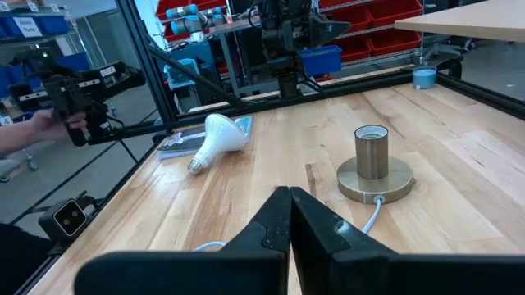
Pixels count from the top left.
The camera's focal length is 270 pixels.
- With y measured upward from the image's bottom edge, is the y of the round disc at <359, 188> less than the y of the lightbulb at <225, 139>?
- Yes
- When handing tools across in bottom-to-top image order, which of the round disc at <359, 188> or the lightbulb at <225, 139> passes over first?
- The round disc
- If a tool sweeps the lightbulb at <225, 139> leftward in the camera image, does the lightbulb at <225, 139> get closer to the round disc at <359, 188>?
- No
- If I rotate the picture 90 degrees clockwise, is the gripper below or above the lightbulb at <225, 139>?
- Below
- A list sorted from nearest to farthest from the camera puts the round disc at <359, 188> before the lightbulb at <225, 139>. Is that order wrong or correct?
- Correct
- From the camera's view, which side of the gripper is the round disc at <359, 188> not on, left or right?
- Left
